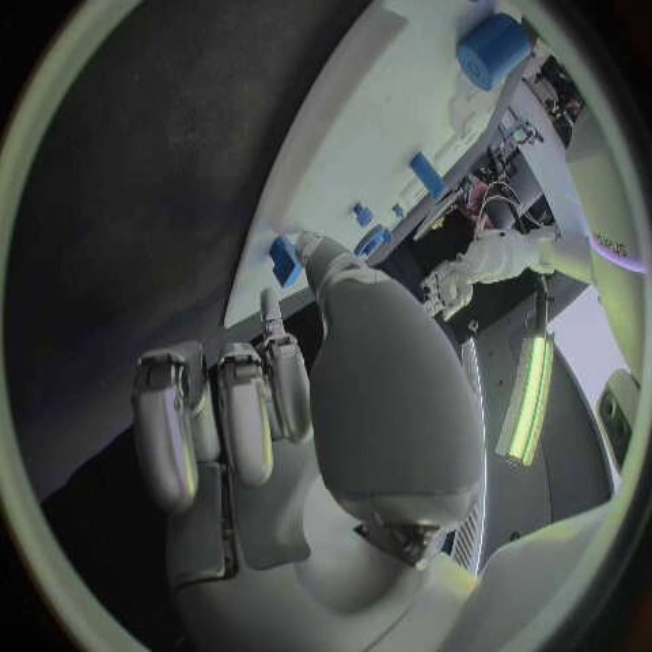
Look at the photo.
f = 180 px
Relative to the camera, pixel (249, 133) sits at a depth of 5.8 cm.
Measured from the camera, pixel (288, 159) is 7.2 cm away.
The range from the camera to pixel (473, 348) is 192.1 cm.
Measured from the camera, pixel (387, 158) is 10.4 cm away.
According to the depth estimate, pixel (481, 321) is 197.4 cm from the camera.
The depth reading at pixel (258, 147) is 6.6 cm.
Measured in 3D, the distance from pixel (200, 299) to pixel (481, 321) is 298.7 cm.
